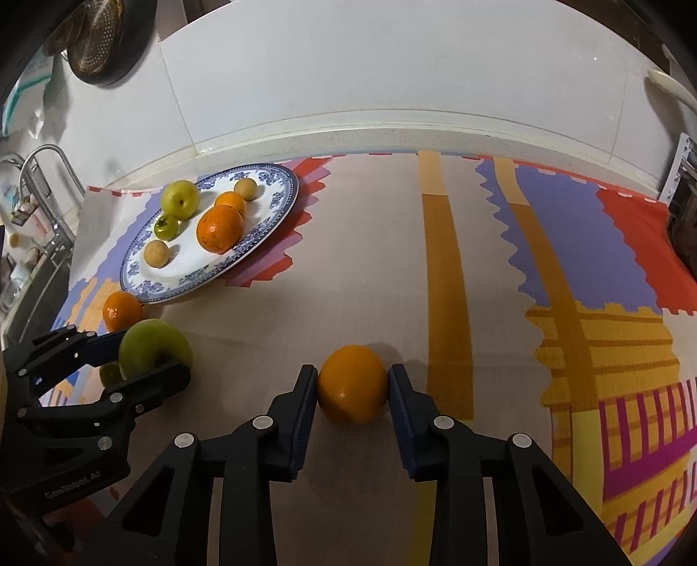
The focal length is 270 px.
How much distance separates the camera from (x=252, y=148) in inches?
11.23

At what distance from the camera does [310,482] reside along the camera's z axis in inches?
4.11

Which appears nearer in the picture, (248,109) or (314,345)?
(314,345)

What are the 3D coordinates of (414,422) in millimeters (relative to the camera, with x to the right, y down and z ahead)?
(20, 40, 80)

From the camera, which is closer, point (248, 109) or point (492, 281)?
point (492, 281)

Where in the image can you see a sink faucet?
(52,215)

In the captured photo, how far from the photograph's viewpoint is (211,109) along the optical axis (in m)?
0.250

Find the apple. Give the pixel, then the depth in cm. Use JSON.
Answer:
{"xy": [155, 345], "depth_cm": 11.5}

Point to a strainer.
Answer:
(100, 39)

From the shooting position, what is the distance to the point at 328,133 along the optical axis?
262 millimetres

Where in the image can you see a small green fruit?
(110, 373)

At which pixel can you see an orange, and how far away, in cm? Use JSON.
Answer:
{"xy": [352, 383], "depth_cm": 10.5}

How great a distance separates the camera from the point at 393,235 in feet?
0.649

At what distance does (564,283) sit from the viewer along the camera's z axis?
15.2cm

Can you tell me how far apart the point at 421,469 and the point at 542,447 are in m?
0.086

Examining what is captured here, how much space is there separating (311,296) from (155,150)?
15.72 inches

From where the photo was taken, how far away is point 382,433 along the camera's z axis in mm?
116

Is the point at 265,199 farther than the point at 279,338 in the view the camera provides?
Yes

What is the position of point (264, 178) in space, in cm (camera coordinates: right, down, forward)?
(-10.0, -13.8, 27.1)

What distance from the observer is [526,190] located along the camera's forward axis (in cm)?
22.1

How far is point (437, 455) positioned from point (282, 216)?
7.77 inches

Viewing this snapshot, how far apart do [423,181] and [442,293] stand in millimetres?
139
